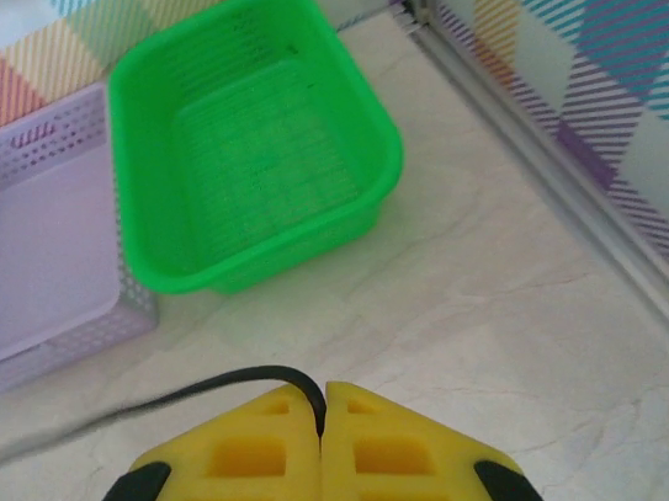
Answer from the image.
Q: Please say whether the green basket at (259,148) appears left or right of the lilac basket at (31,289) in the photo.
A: right
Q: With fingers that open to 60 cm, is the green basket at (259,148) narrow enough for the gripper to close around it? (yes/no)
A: yes
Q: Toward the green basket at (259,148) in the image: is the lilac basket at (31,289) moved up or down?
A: up
